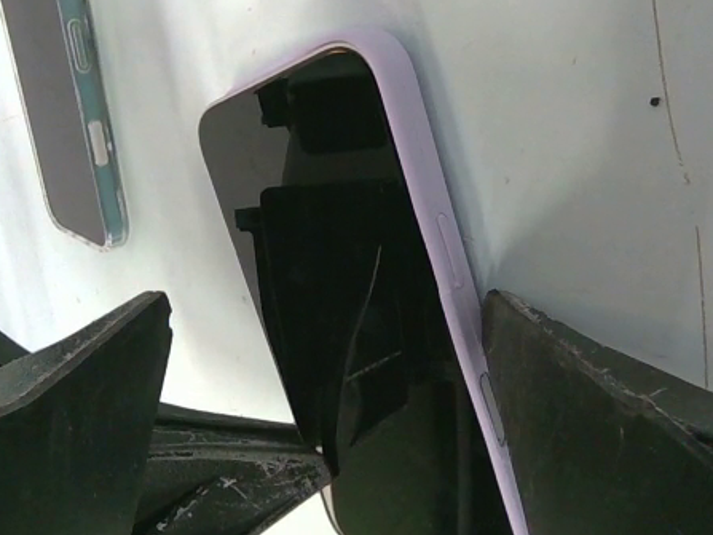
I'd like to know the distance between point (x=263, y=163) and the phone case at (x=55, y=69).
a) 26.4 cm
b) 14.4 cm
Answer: b
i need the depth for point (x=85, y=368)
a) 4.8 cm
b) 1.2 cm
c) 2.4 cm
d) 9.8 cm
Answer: d
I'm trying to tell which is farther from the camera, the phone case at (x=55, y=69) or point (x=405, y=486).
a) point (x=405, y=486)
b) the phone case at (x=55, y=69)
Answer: b
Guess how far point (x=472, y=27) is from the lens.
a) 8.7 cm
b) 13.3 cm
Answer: b
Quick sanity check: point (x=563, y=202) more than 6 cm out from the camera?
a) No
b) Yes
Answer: b
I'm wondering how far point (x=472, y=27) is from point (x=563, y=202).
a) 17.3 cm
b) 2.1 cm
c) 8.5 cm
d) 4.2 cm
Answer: d
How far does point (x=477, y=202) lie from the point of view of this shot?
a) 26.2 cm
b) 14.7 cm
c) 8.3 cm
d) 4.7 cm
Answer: b
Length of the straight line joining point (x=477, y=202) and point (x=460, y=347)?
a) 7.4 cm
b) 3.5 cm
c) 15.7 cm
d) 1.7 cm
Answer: b
